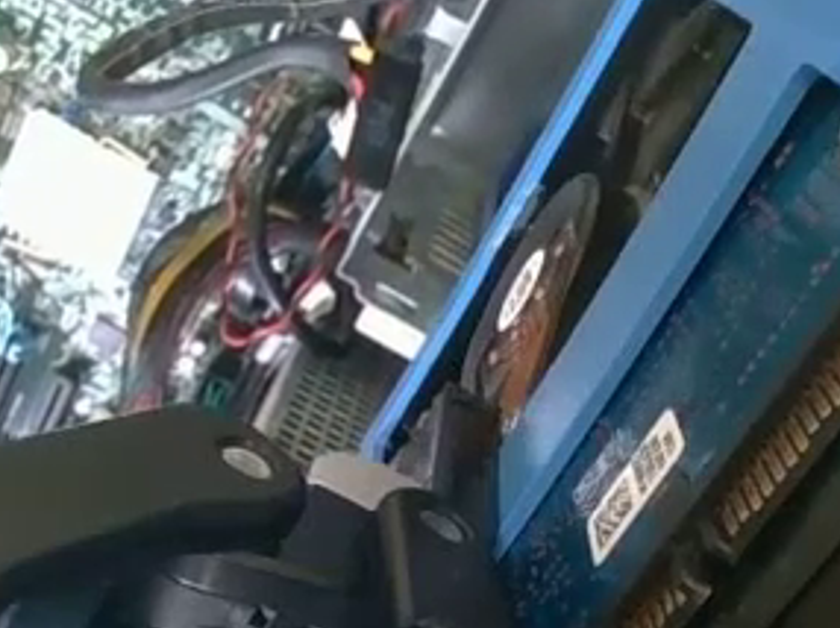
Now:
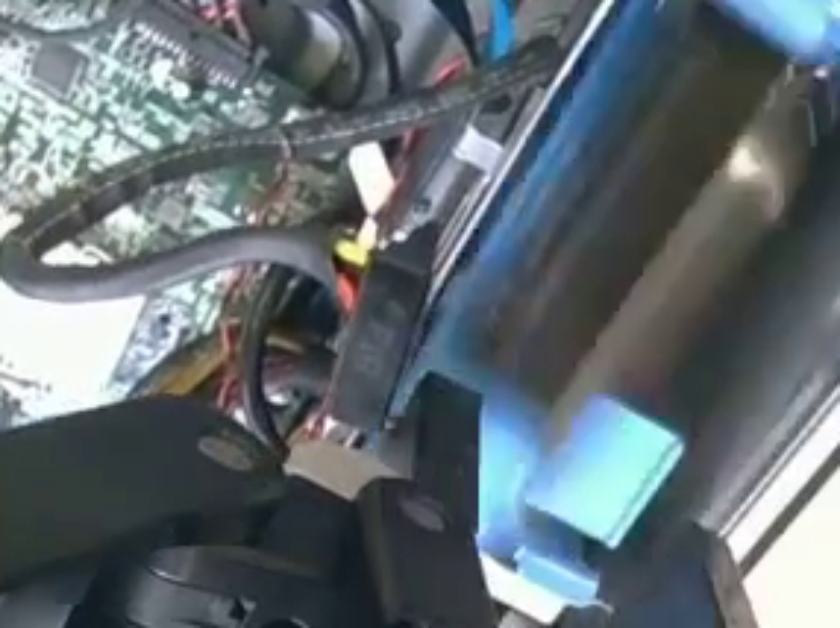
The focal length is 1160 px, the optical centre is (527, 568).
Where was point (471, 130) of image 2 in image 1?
[439, 11]
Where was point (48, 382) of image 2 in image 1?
[68, 264]
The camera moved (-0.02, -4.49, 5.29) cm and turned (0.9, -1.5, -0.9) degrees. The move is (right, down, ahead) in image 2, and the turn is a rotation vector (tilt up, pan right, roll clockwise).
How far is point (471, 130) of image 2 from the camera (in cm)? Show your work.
In image 1: (439, 11)
Lens distortion: small
Without the rotation = (439, 11) rotated by (-0.9, 1.5, 0.9) degrees = (479, 33)
Disparity in y = 33 − 130 = -97 px
Pixels from centre = 33 − 568 = -535 px
Depth = (focal length × move down − pixels from centre × move ahead) / disparity = (1160 × (-4.49) − (-535) × 5.29) / (-97) = (-5208.4 − (-2830.15)) / (-97) = -2378.25 / (-97) = 24.5 cm
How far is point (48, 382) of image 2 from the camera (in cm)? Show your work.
In image 1: (68, 264)
Lens distortion: small
Without the rotation = (68, 264) rotated by (-0.9, 1.5, 0.9) degrees = (109, 279)
Disparity in y = 279 − 382 = -103 px
Pixels from centre = 279 − 568 = -289 px
Depth = (focal length × move down − pixels from centre × move ahead) / disparity = (1160 × (-4.49) − (-289) × 5.29) / (-103) = (-5208.4 − (-1528.81)) / (-103) = -3679.59 / (-103) = 35.7 cm
